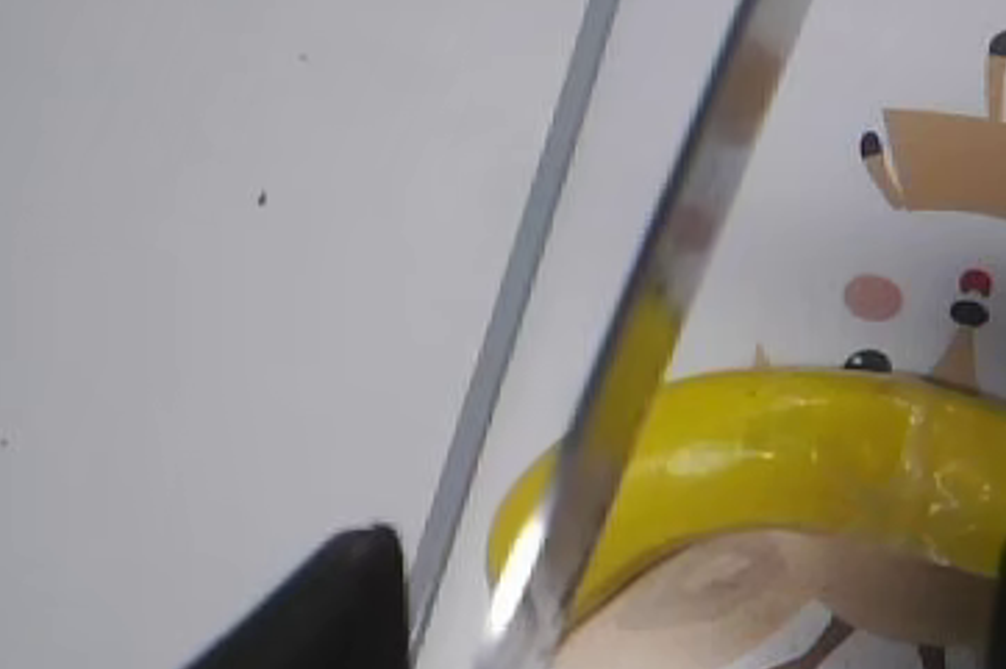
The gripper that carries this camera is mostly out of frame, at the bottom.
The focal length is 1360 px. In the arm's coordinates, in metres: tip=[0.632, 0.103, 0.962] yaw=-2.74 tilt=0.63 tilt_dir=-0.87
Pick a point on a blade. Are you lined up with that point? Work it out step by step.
Blade: at (723, 151)
Spot straight below the gripper: (861, 622)
Gap right in the image ≈ -0.028 m
Gap up in the image ≈ 0.103 m
Image right, in the arm's axes = (cos(yaw), sin(yaw)) = (cos(-2.74), sin(-2.74)) = (-0.920, -0.391)
Image up, in the arm's axes = (-sin(yaw), cos(yaw)) = (0.391, -0.920)
Move = gap right × image right + gap up × image up = -0.028 × (-0.920, -0.391) + 0.103 × (0.391, -0.920) = (0.066, -0.084) m
Goal = tip + move = (0.632, 0.103) + (0.066, -0.084) = (0.698, 0.019) m
Distance to move = √(0.066² + (-0.084)²) = 0.107 m
Lined up (within 0.02 m)? 0.107 ≥ 0.02, so no
